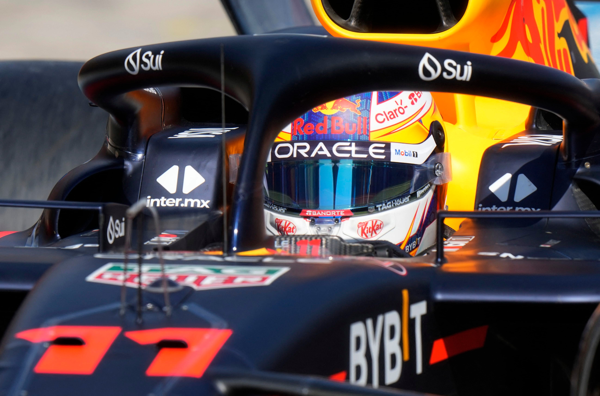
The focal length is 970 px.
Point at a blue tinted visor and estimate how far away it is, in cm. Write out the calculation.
Position in the image: (338, 183)
Edge pixels: (264, 184), (428, 180)
Apparent span = √((428 − 264)² + (184 − 180)²) = 164 px
Real span ≈ 24.4 cm
Depth = focal length × real span / apparent span = 970 × 24.4 / 164 = 144.3 cm
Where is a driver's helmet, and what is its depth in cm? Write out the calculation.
Position in the image: (361, 170)
Edge pixels: (266, 192), (447, 154)
Apparent span = √((447 − 266)² + (192 − 154)²) = 185 px
Real span ≈ 28.0 cm
Depth = focal length × real span / apparent span = 970 × 28.0 / 185 = 146.8 cm
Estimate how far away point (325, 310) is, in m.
0.936
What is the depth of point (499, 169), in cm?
149.9
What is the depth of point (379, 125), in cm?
149.5
